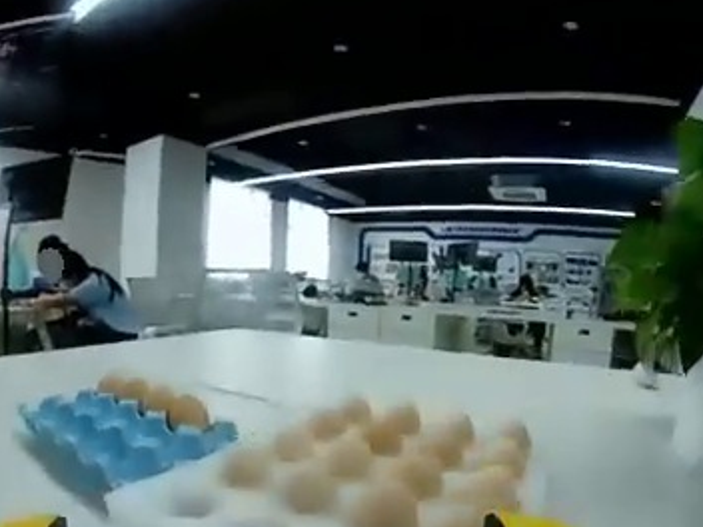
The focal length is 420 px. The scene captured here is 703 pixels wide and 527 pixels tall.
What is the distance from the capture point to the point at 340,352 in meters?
0.668

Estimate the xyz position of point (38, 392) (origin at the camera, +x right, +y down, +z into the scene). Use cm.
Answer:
(-29.7, 11.7, 30.8)

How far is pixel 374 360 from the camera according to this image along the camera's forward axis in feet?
2.180

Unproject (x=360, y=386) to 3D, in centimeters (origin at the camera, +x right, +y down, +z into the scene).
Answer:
(1.4, 16.0, 53.5)

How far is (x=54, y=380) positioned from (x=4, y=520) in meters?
0.212

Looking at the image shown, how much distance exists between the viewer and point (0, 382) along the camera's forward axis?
295 millimetres

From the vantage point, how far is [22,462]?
0.210m

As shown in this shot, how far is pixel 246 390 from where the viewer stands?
443 millimetres

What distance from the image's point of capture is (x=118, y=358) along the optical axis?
438 mm

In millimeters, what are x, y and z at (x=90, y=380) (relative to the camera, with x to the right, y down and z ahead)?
(-268, 117, 363)

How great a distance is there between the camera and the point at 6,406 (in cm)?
26.4

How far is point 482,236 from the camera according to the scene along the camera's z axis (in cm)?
551.5

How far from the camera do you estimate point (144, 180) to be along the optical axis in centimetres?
188.5
